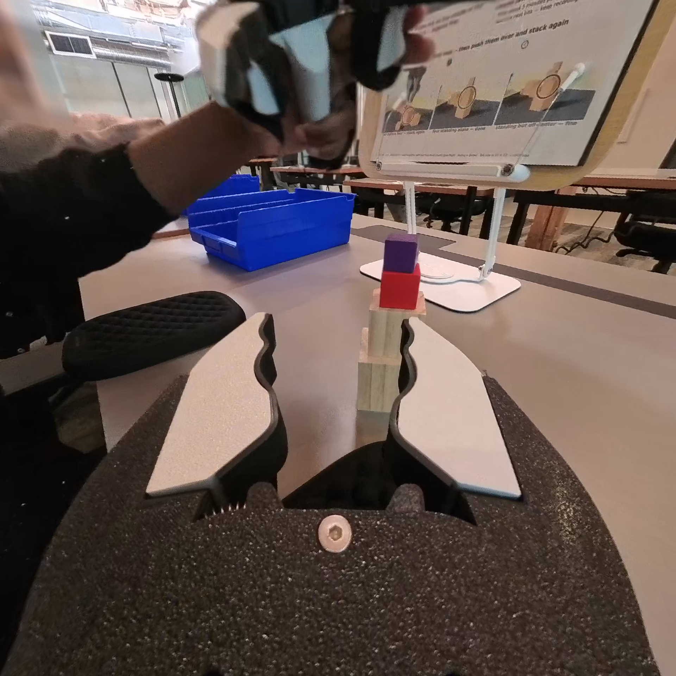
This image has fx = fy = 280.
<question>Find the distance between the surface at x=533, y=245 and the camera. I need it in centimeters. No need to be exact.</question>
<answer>~239 centimeters.</answer>
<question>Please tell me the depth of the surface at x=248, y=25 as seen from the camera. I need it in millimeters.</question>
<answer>~145 millimeters.</answer>
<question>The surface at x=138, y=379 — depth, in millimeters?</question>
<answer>~275 millimeters.</answer>
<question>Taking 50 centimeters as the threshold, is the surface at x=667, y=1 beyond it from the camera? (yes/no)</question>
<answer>No.</answer>
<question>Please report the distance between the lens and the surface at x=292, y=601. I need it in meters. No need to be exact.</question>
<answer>~0.04 meters.</answer>
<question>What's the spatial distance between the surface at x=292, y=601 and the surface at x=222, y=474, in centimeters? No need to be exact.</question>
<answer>~3 centimeters.</answer>
